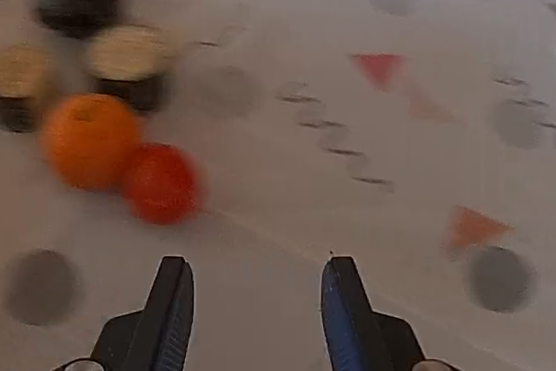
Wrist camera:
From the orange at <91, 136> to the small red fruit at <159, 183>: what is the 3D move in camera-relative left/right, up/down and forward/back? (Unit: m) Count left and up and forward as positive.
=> -0.026, -0.017, +0.002
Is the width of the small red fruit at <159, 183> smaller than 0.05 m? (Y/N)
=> Y
